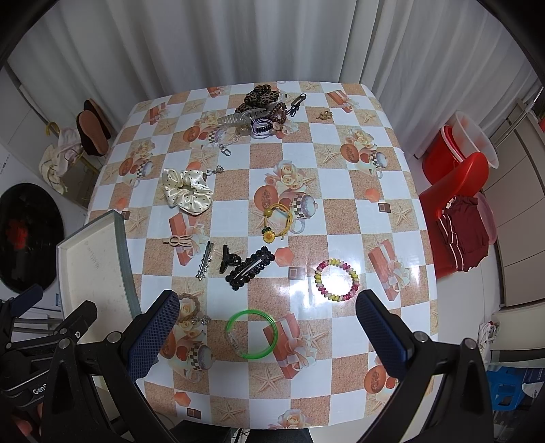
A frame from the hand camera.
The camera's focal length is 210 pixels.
Input: The point at (x=201, y=351) further away than the point at (x=249, y=52)?
A) No B) Yes
Output: A
Input: the depth at the point at (x=203, y=292)?
A) 76.3 in B) 12.3 in C) 22.6 in D) 41.5 in
Output: B
Input: Does the point at (x=318, y=377) fall at a range of less than 6 in from the camera?
A) No B) Yes
Output: A
Input: Estimate the real-world distance between the point at (x=247, y=193) and the point at (x=201, y=351).
A) 11.0 in B) 2.5 in C) 4.1 in D) 6.8 in
Output: A
Input: I want to know how far the point at (x=227, y=78) is from the camera.
A) 12.2 in B) 24.7 in
Output: B
